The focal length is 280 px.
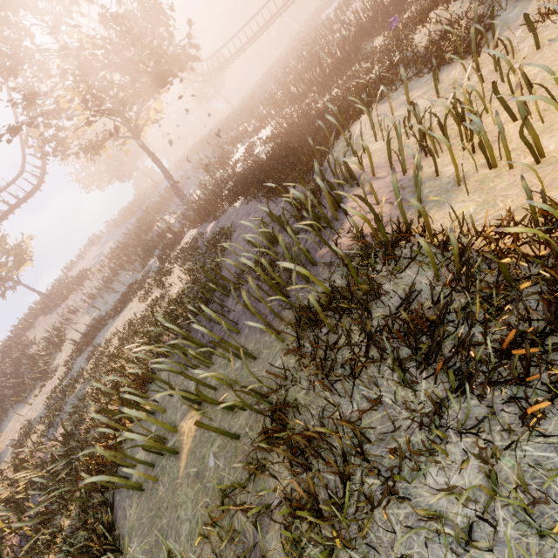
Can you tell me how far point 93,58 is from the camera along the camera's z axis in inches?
532

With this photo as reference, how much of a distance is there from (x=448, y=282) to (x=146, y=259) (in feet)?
65.2

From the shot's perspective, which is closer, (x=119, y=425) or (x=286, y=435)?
(x=286, y=435)

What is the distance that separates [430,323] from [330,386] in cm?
135

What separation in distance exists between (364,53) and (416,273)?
15437 millimetres

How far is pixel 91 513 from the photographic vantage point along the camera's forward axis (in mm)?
5258

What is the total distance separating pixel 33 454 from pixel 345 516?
1504 cm

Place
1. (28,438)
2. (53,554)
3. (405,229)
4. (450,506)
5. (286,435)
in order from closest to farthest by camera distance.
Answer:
1. (450,506)
2. (286,435)
3. (405,229)
4. (53,554)
5. (28,438)

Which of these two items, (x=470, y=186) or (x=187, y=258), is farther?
(x=187, y=258)

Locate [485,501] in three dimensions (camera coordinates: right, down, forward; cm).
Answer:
(149, 161, 202)

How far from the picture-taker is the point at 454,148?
5.64 m

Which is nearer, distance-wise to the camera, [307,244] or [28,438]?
[307,244]

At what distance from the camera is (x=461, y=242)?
136 inches

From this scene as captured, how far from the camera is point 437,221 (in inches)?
167

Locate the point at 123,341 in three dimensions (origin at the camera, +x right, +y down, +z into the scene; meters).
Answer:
(-6.69, 2.68, 11.99)

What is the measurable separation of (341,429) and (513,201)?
12.0 ft

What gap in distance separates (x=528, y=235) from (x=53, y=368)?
25127 millimetres

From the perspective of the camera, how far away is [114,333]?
14.3m

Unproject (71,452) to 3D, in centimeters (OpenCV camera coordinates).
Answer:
(-592, 495, 798)

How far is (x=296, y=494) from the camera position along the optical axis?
2.81m

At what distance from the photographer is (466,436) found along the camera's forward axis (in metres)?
2.32

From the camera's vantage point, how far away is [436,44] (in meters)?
8.73

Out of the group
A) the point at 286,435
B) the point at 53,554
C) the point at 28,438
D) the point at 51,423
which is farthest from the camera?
the point at 28,438
